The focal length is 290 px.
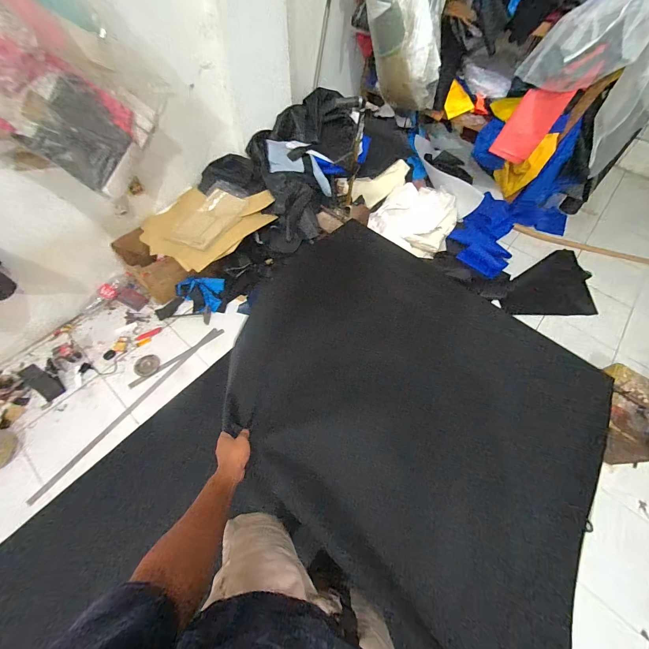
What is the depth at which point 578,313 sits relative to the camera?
173.1 cm

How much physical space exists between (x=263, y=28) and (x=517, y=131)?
57.53 inches

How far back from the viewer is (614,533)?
1.18 metres

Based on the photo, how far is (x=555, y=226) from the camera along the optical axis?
2.02m

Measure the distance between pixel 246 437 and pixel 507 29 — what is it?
2125 millimetres

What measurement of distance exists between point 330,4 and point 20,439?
2.69 meters

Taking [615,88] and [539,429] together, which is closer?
[539,429]

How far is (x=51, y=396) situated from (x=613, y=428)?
8.021 feet

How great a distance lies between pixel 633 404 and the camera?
116.9cm

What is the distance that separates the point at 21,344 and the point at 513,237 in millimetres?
2943

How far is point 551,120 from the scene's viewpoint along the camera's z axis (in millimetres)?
1509

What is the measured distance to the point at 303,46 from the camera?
169.5 centimetres

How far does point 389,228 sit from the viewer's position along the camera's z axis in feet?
6.13

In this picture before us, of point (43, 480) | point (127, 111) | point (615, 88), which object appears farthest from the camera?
point (615, 88)

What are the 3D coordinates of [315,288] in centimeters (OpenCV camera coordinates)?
(-5.5, -22.2, 179.0)

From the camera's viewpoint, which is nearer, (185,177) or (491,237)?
(185,177)

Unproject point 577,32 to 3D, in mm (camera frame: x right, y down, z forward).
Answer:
(1096, -1264, 1248)

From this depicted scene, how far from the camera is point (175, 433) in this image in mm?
1392

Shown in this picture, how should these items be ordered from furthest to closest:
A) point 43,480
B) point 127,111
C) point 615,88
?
point 615,88
point 43,480
point 127,111

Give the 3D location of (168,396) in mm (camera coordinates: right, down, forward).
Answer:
(-759, 353, 1407)

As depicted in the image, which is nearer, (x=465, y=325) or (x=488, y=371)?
(x=488, y=371)

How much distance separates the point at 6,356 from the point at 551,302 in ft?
9.80

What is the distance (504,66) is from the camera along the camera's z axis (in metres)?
1.76
